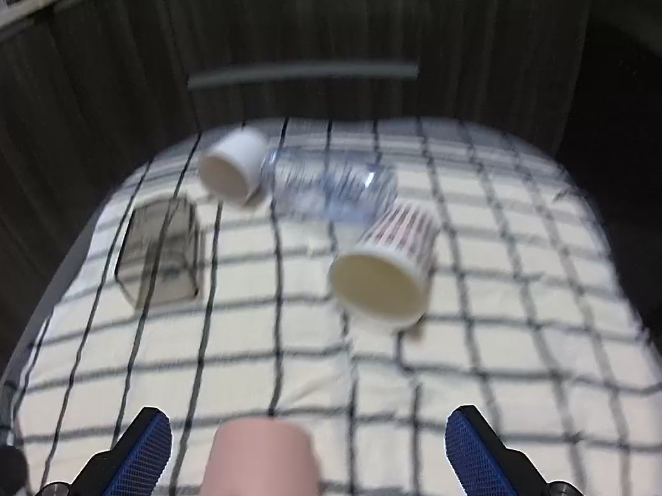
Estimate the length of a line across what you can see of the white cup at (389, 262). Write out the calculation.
Actual span: about 6.6 cm
Edges: (339, 255), (430, 269)
Apparent span = sqrt((430 - 339)^2 + (269 - 255)^2) = 92 px
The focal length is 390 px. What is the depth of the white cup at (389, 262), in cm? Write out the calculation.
Depth = focal length * actual span / apparent span = 390 * 6.6 / 92 = 28.0 cm
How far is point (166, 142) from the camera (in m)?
1.065
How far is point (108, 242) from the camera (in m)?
0.405
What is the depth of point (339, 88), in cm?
87.8
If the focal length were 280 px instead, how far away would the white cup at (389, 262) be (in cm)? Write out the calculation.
Depth = focal length * actual span / apparent span = 280 * 6.6 / 92 = 20.1 cm
